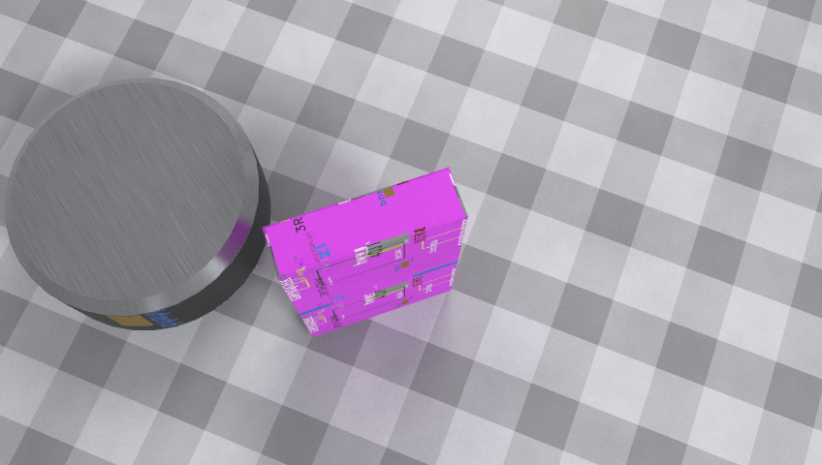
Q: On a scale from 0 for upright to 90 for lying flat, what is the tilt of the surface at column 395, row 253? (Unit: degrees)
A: Around 0 deg.
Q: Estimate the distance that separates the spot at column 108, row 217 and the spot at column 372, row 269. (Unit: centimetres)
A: Around 9.7cm.
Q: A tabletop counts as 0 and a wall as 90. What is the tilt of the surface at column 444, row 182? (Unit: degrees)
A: Around 0 deg.
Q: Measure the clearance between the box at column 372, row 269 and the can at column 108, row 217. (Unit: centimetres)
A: Around 2.0cm.
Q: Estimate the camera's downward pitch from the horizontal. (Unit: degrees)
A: Around 73 deg.
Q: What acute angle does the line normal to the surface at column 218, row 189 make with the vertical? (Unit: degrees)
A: Around 0 deg.
